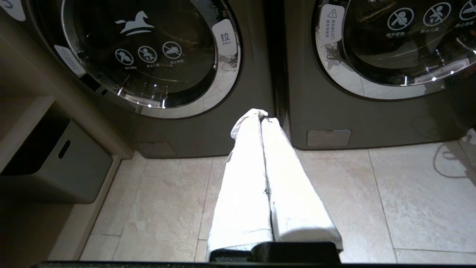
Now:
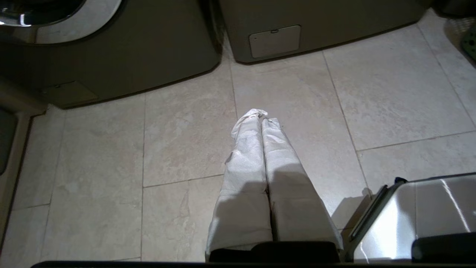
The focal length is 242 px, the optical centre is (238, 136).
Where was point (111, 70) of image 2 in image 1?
[195, 139]
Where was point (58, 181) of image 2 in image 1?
[130, 218]
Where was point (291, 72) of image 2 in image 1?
[338, 163]
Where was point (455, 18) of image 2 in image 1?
out of view
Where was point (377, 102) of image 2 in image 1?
[416, 206]
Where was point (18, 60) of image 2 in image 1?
[137, 124]
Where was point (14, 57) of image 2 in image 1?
[136, 123]
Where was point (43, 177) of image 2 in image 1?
[119, 211]
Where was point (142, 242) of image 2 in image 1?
out of view
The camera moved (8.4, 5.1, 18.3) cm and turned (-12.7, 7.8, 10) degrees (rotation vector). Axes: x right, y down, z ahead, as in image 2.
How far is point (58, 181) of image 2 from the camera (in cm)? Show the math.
In image 1: (130, 218)
Lens distortion: small
Corrected for the turn = (130, 218) rotated by (12.7, -7.8, -10) degrees = (108, 185)
Shift in x = 108 - 58 = 50 px
Pixels from centre = 108 - 238 = -130 px
Depth = (focal length * move right - pixels from centre * move ahead) / shift = (242 * 8.4 - (-130) * 18.3) / 50 = (2032.8 - (-2379)) / 50 = 4411.8 / 50 = 88.2 cm
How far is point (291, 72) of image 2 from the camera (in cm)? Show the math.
In image 1: (338, 163)
Lens distortion: small
Corrected for the turn = (338, 163) rotated by (12.7, -7.8, -10) degrees = (300, 95)
Shift in y = 95 - 72 = 23 px
Pixels from centre = 95 - 136 = -41 px
Depth = (focal length * move down - pixels from centre * move ahead) / shift = (242 * 5.1 - (-41) * 18.3) / 23 = (1234.2 - (-750.3)) / 23 = 1984.5 / 23 = 86.3 cm
